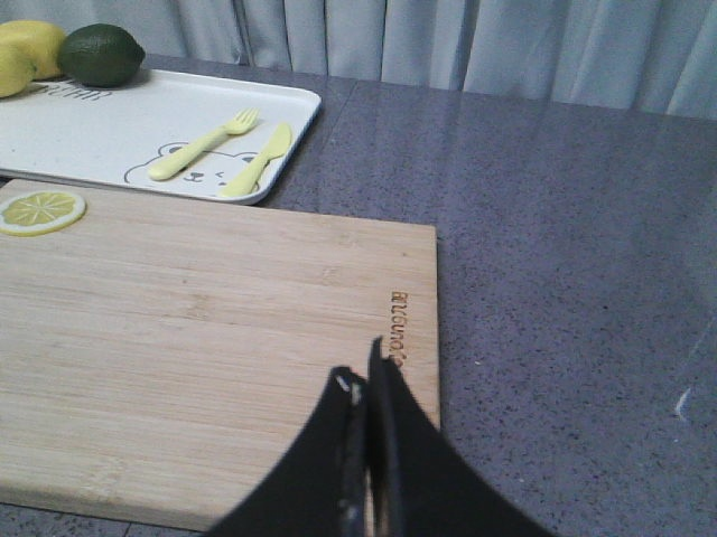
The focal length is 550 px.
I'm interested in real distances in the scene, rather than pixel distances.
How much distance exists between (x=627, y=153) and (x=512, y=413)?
40.3 cm

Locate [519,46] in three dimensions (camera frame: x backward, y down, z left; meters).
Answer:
(-0.676, -0.255, -0.200)

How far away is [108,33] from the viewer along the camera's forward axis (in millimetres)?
599

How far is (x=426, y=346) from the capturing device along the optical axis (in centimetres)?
31.0

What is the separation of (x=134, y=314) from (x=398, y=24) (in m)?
0.520

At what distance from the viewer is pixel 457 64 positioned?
2.309 ft

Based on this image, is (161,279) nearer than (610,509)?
No

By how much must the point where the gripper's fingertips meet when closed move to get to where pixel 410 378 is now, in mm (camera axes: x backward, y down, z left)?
(-173, 33, -26)

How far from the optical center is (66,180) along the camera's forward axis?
17.20 inches

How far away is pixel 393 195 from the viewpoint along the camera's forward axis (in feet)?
1.580

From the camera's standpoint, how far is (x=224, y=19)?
2.341 feet

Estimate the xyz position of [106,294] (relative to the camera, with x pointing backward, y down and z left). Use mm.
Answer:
(-327, 23, 146)

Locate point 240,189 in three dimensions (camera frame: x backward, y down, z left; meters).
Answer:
(-0.452, -0.054, 0.094)

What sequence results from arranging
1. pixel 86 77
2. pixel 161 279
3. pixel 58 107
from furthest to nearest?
pixel 86 77, pixel 58 107, pixel 161 279

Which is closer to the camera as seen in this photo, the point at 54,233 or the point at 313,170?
the point at 54,233

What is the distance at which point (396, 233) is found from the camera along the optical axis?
401 mm

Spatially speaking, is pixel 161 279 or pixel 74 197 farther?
pixel 74 197

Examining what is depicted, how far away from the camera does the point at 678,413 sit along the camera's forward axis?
0.996 feet

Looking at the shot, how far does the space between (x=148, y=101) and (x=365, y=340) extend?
43.1cm

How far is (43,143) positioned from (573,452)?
495 mm

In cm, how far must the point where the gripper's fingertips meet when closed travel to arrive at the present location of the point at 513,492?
17.6

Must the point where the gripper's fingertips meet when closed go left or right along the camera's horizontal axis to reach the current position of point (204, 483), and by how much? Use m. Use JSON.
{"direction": "left", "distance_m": 0.067}

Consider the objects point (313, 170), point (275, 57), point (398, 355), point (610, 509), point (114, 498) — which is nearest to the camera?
point (114, 498)

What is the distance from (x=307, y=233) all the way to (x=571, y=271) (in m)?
0.195

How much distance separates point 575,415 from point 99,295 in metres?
0.276

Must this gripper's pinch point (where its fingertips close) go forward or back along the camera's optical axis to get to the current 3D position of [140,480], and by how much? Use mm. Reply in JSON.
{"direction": "forward", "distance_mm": 119}

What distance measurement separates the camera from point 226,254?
1.201ft
